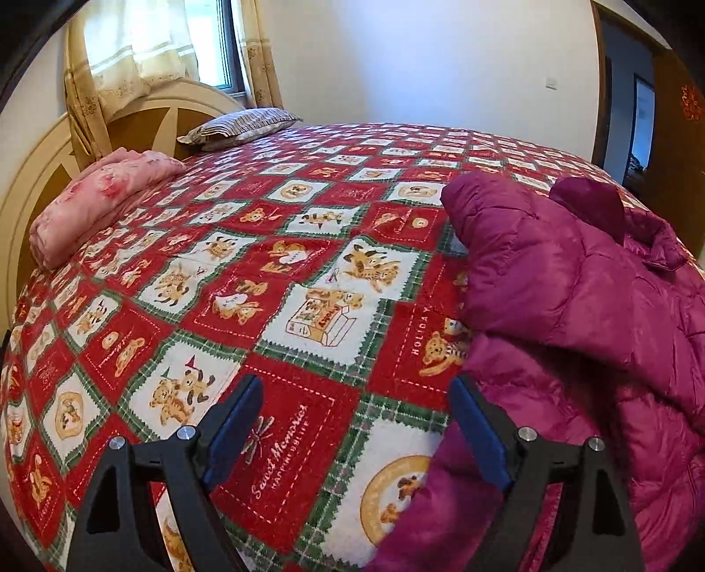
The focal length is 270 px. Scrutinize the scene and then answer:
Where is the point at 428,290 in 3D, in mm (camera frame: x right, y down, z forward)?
(55, -10, 197)

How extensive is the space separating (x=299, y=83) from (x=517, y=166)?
199.9 centimetres

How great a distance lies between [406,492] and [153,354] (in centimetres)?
20.0

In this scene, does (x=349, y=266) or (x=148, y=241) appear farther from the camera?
(x=148, y=241)

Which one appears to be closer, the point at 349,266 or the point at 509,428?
the point at 509,428

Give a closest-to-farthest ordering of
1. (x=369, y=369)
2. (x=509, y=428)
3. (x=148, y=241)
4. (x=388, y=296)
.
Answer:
(x=509, y=428)
(x=369, y=369)
(x=388, y=296)
(x=148, y=241)

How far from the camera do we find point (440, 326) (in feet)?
0.559

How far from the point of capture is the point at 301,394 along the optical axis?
0.144 m

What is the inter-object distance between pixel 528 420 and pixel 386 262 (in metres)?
0.168

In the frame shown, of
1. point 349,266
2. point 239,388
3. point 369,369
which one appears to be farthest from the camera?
point 349,266

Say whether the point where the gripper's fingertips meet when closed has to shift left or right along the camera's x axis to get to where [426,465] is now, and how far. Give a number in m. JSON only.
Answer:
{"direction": "right", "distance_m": 0.034}

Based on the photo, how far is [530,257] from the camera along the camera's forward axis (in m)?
0.129

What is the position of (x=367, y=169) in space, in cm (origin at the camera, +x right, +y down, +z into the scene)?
(2.2, -24.2, 44.4)

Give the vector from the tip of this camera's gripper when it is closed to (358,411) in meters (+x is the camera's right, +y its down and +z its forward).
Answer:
(0.002, 0.022, 0.003)

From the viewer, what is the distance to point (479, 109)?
141.0 cm

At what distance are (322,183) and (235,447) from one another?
40.7 centimetres

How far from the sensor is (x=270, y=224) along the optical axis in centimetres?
30.9

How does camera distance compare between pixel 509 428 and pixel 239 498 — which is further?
pixel 239 498

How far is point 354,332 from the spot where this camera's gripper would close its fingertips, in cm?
4.7

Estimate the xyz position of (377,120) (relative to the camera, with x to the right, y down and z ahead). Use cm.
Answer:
(17.4, -139.2, 170.6)

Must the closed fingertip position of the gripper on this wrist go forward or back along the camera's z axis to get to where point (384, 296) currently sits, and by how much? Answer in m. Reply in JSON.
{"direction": "forward", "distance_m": 0.065}

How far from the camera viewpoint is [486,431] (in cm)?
7.4

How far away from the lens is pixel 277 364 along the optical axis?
0.527ft

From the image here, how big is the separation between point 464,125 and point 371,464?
6.973ft

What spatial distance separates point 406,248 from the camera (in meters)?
0.241

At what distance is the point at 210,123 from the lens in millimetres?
915

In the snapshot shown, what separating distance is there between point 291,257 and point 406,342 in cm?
14.2
